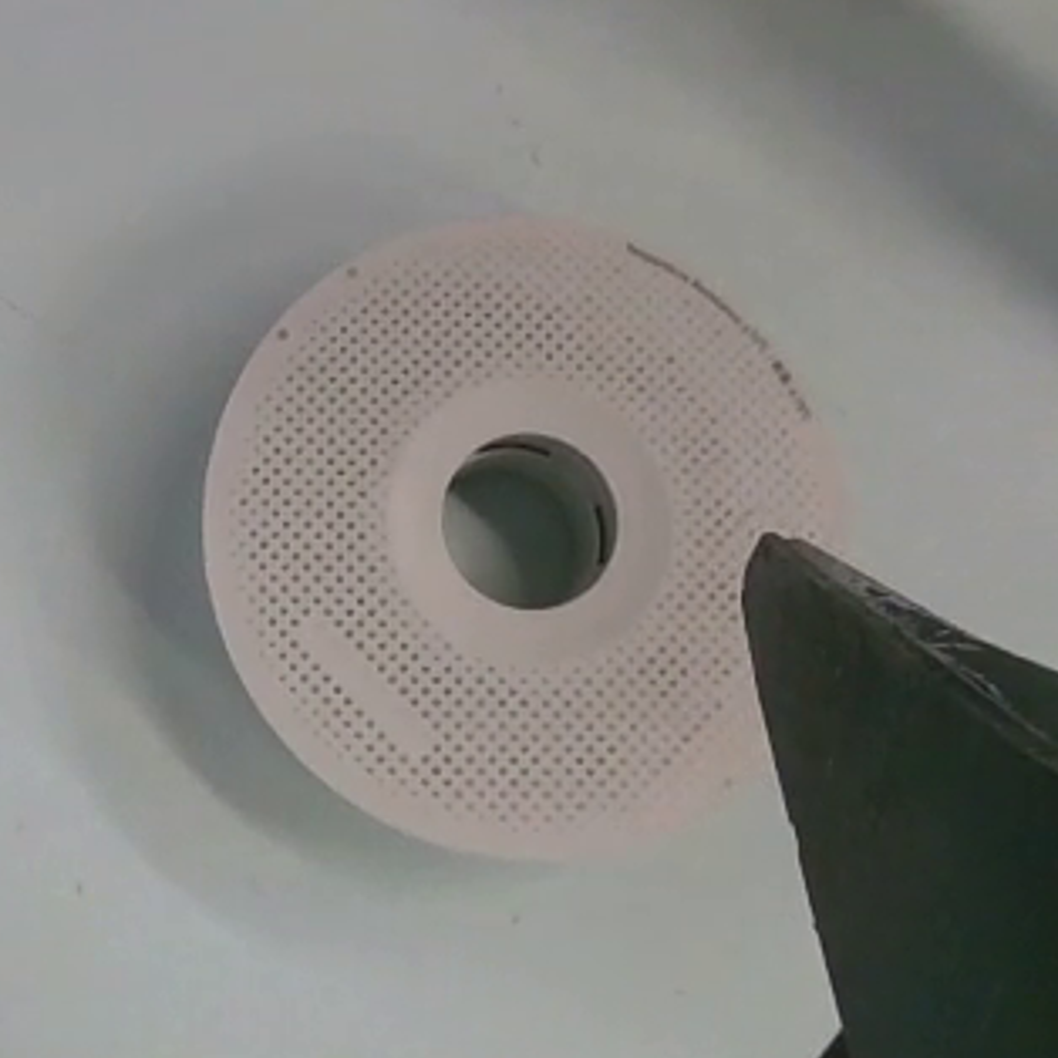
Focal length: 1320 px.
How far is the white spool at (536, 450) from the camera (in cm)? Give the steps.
Actual span ≈ 19.4 cm
Edge pixels: (416, 833), (603, 238)
Span in the image = √((603 - 416)² + (833 - 238)²) = 624 px
Distance from the camera = focal length × actual span / span in the image = 1320 × 19.4 / 624 = 41.0 cm
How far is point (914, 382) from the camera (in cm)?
49.8
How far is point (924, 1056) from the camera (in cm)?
10.2
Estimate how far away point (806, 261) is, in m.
0.506
